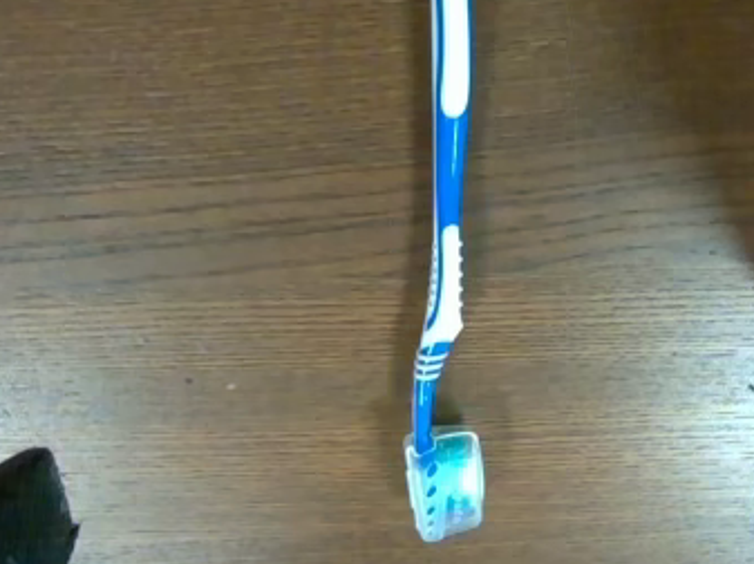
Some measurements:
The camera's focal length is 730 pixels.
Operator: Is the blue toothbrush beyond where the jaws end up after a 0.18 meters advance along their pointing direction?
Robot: no
